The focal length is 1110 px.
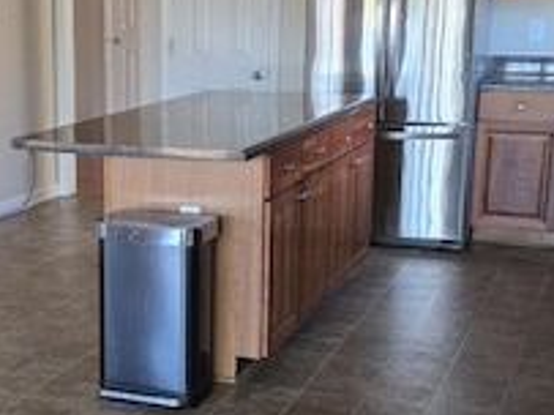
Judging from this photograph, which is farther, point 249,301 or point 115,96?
point 115,96

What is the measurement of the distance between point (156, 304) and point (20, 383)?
642 millimetres

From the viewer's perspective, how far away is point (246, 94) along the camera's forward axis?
535 centimetres

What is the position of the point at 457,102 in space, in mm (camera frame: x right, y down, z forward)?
(925, -546, 6023)

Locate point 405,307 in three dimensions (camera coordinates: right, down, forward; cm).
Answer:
(56, 45, 505)

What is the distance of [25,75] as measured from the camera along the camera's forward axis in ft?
23.5

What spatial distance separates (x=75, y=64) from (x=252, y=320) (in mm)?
4250

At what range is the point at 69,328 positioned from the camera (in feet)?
15.1

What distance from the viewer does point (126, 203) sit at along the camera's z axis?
4.04m

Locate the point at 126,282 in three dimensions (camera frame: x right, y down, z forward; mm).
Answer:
(-515, 257, 3748)

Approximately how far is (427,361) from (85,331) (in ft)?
4.57

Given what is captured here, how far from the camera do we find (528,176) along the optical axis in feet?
20.3

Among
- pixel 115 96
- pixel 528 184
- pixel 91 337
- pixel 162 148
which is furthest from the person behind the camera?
pixel 115 96

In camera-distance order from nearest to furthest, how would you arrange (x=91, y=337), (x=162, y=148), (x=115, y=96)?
1. (x=162, y=148)
2. (x=91, y=337)
3. (x=115, y=96)

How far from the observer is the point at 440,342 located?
456 cm

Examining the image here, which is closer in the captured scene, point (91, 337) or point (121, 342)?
point (121, 342)

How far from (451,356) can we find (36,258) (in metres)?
2.47

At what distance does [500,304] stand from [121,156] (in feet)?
6.93

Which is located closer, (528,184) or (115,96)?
(528,184)

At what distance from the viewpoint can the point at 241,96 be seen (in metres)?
5.23

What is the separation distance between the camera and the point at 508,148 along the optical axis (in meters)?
6.18

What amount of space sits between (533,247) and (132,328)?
3.14 metres

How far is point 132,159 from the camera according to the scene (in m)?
3.99
